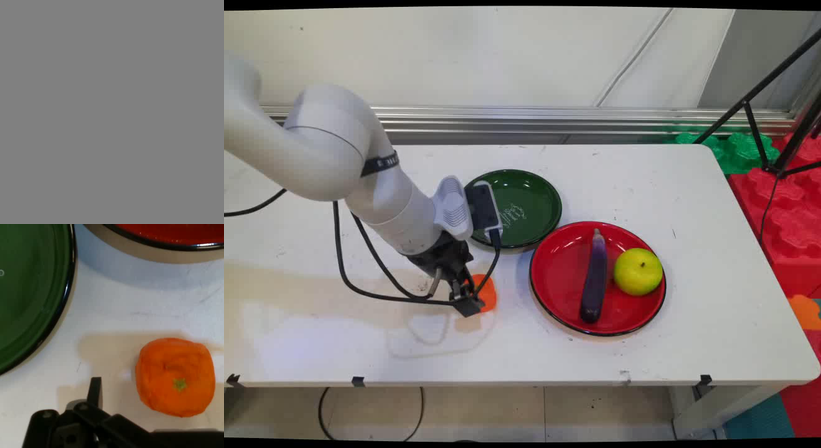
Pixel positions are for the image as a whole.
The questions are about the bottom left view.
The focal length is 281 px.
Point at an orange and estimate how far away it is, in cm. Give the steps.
Position in the image: (176, 376)
Opposite edges: (136, 377), (215, 377)
Apparent span = 215 − 136 = 79 px
Physical span ≈ 5.7 cm
Depth = focal length × physical span / apparent span = 281 × 5.7 / 79 = 20.3 cm
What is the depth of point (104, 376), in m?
0.249
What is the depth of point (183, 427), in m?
0.239
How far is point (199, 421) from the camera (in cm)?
23.7
